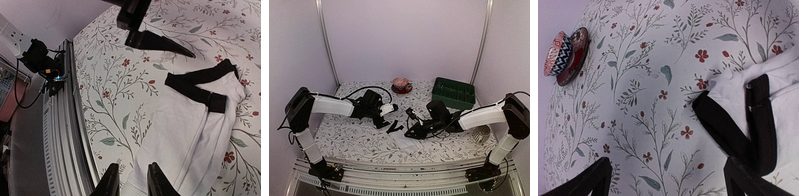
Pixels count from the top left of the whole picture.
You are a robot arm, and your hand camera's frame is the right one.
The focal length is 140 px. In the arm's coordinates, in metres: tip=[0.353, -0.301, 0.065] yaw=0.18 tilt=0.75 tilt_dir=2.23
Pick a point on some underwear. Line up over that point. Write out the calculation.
Underwear: pixel (782, 98)
Going straight down, the gripper lands at: (689, 151)
Offset right in the picture ≈ 0.099 m
Offset up in the picture ≈ 0.048 m
Picture right, in the arm's axes = (cos(yaw), sin(yaw)) = (cos(0.18), sin(0.18)) = (0.984, 0.179)
Picture up, in the arm's axes = (-sin(yaw), cos(yaw)) = (-0.179, 0.984)
Move = offset right * picture right + offset up * picture up = 0.099 * (0.984, 0.179) + 0.048 * (-0.179, 0.984) = (0.089, 0.065) m
Goal = tip + move = (0.353, -0.301) + (0.089, 0.065) = (0.442, -0.236) m
Distance to move = sqrt(0.089^2 + 0.065^2) = 0.110 m
Lined up already (within 0.02 m)? 0.110 >= 0.02, so no
